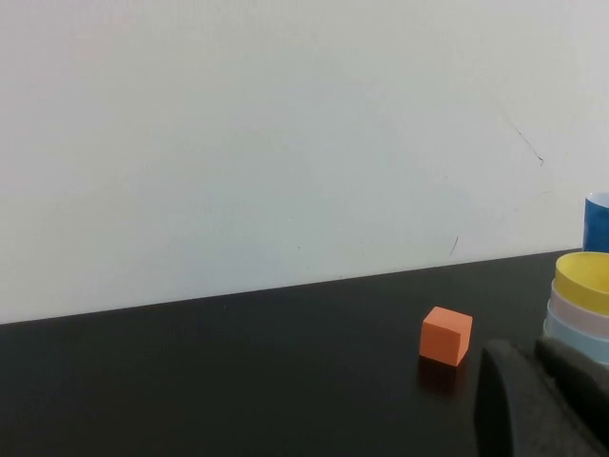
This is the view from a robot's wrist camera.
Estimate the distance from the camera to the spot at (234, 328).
22.8 inches.
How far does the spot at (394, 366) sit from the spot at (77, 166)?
13.9 inches.
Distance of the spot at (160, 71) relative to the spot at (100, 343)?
10.4 inches.
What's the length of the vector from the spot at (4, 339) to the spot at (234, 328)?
8.3 inches.
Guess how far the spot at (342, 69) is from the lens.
24.6 inches.
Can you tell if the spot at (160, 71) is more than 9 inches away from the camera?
Yes.
